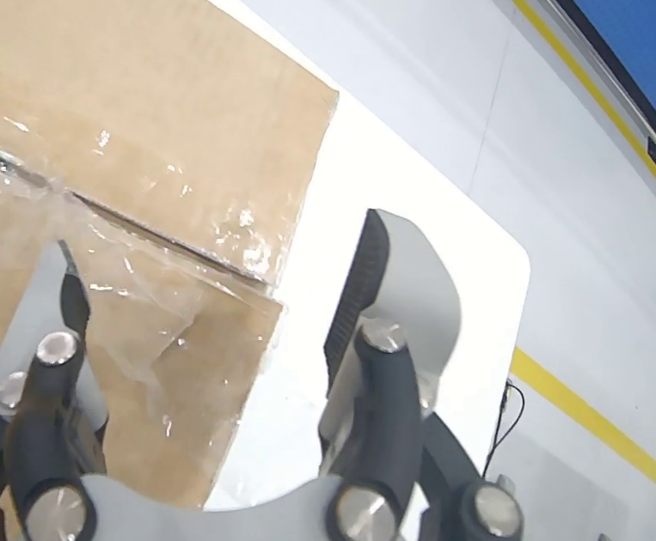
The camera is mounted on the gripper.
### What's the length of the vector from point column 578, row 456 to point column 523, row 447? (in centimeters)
That's roughly 36.2 cm.

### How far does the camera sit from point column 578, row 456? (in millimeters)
I'd estimate 1847 mm.

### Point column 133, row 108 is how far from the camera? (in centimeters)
Roughly 15.3 cm from the viewpoint.

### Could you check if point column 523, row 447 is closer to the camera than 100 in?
Yes.

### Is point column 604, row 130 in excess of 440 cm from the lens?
No.

